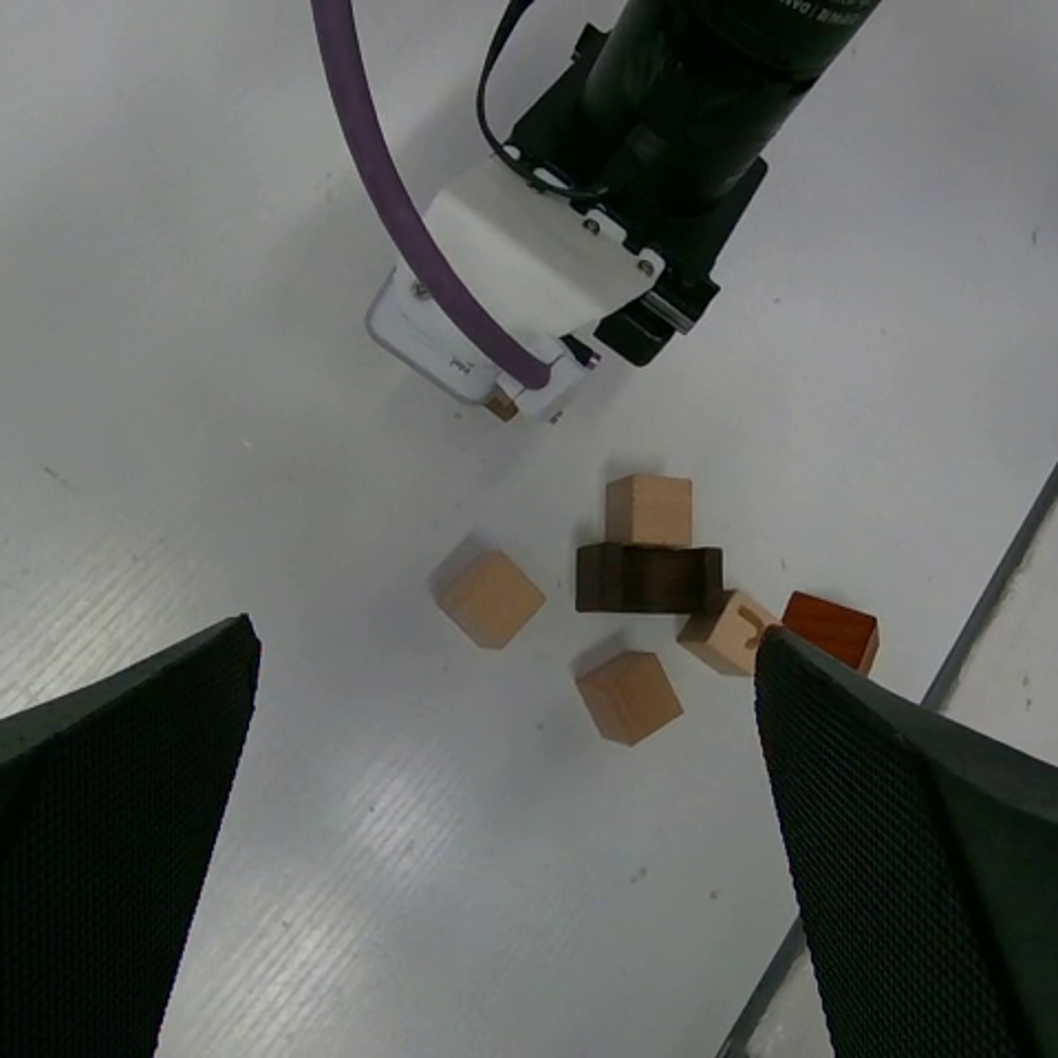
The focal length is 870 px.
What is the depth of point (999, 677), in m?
0.466
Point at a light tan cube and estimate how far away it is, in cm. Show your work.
Location: (490, 600)
Edge pixels: (462, 630), (522, 571)
Apparent size = √((522 - 462)² + (630 - 571)²) = 84 px
Physical size ≈ 3.5 cm
Depth = focal length · physical size / apparent size = 870 · 3.5 / 84 = 36.2 cm
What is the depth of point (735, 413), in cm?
43.2
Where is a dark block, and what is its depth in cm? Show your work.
Location: (622, 578)
Edge pixels: (579, 577), (722, 580)
Apparent size = √((722 - 579)² + (580 - 577)²) = 143 px
Physical size ≈ 6.5 cm
Depth = focal length · physical size / apparent size = 870 · 6.5 / 143 = 39.5 cm
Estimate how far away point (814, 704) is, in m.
0.115
